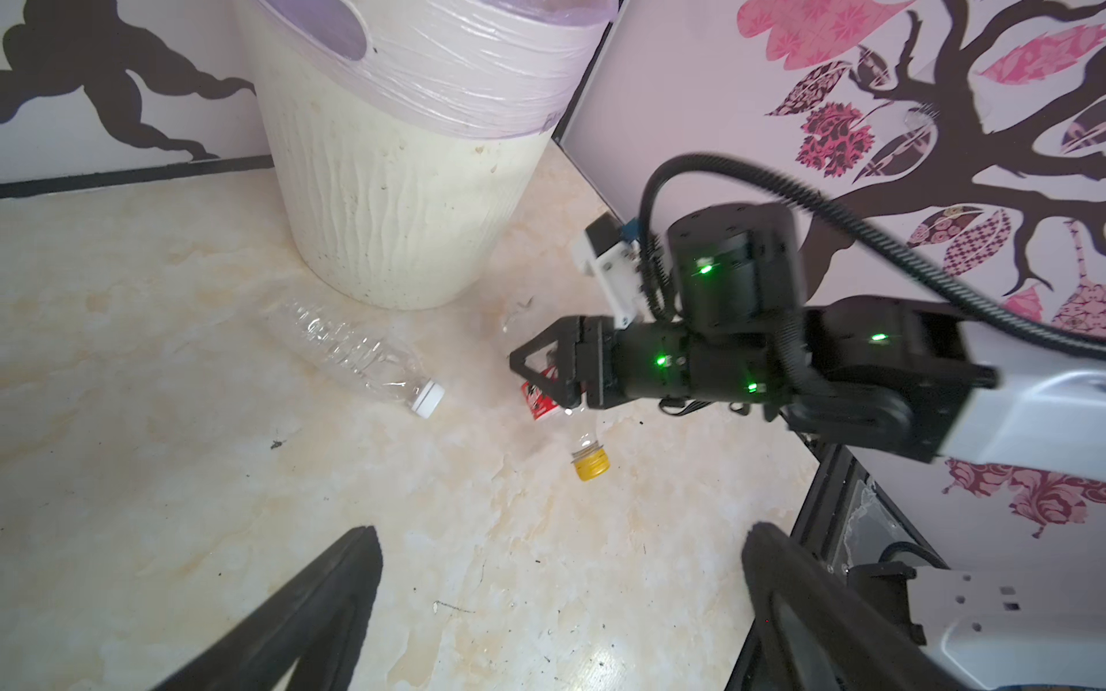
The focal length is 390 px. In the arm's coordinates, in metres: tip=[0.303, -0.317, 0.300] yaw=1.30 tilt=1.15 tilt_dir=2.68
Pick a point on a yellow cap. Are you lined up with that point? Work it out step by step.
Yellow cap: at (593, 464)
Spot straight below the gripper: (412, 615)
Gap right in the picture ≈ 0.143 m
Gap up in the picture ≈ 0.114 m
Picture right, in the arm's axes = (cos(yaw), sin(yaw)) = (cos(1.30), sin(1.30)) = (0.267, 0.964)
Picture up, in the arm's axes = (-sin(yaw), cos(yaw)) = (-0.964, 0.267)
Move = gap right × picture right + gap up × picture up = 0.143 × (0.267, 0.964) + 0.114 × (-0.964, 0.267) = (-0.072, 0.168) m
Goal = tip + move = (0.303, -0.317) + (-0.072, 0.168) = (0.231, -0.149) m
Length of the move = √((-0.072)² + 0.168²) = 0.183 m
Lined up (within 0.02 m)? 0.183 ≥ 0.02, so no
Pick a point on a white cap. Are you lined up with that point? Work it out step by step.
White cap: at (432, 394)
Spot straight below the gripper: (412, 615)
Gap right in the picture ≈ -0.020 m (measured parallel to the ground, though from here the point appears right of the landing spot)
Gap up in the picture ≈ 0.158 m
Picture right, in the arm's axes = (cos(yaw), sin(yaw)) = (cos(1.30), sin(1.30)) = (0.267, 0.964)
Picture up, in the arm's axes = (-sin(yaw), cos(yaw)) = (-0.964, 0.267)
Move = gap right × picture right + gap up × picture up = -0.020 × (0.267, 0.964) + 0.158 × (-0.964, 0.267) = (-0.158, 0.023) m
Goal = tip + move = (0.303, -0.317) + (-0.158, 0.023) = (0.145, -0.294) m
Length of the move = √((-0.158)² + 0.023²) = 0.160 m
Lined up (within 0.02 m)? 0.160 ≥ 0.02, so no
